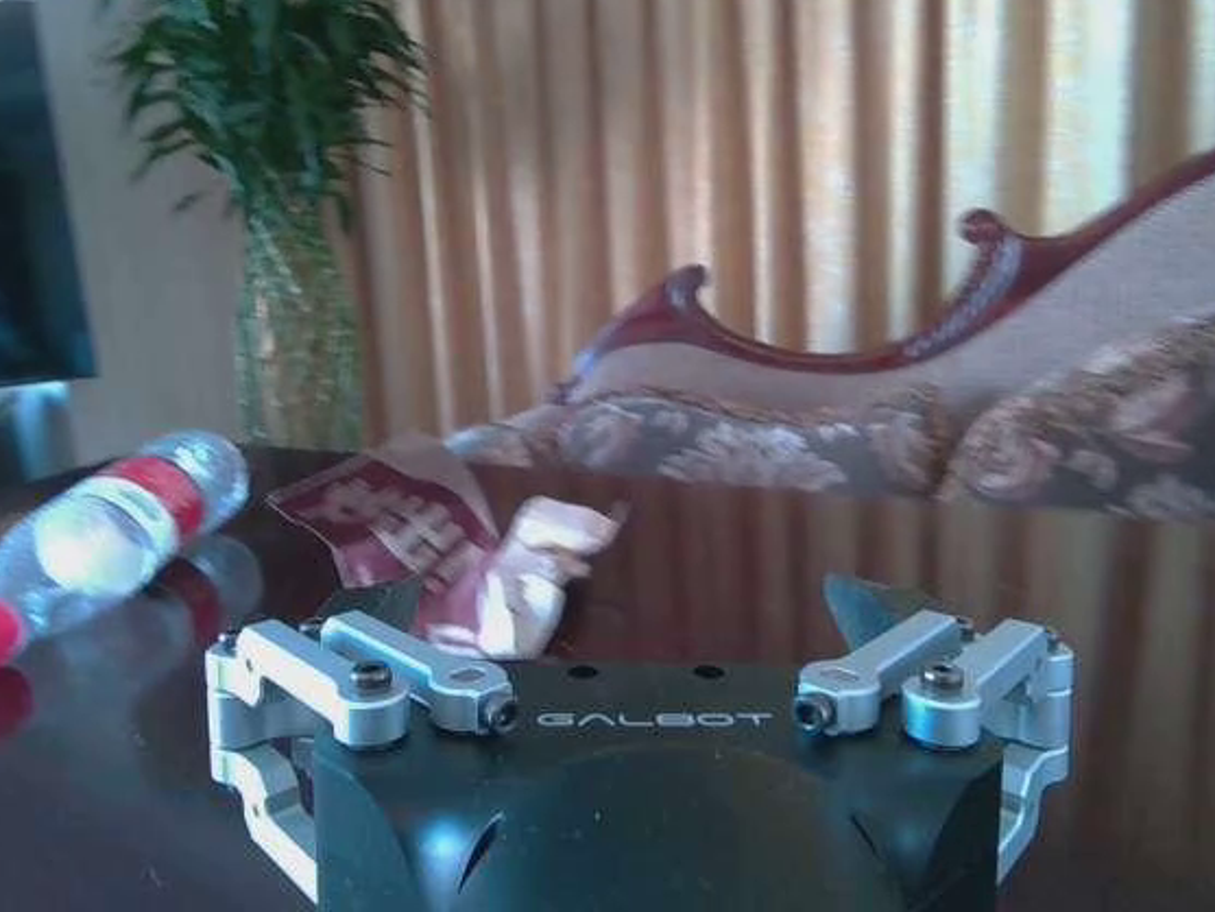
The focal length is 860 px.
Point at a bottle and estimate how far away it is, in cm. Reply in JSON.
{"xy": [92, 546], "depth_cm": 42.4}
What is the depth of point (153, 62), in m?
2.00
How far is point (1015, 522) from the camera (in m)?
0.46
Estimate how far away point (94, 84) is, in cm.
251.2
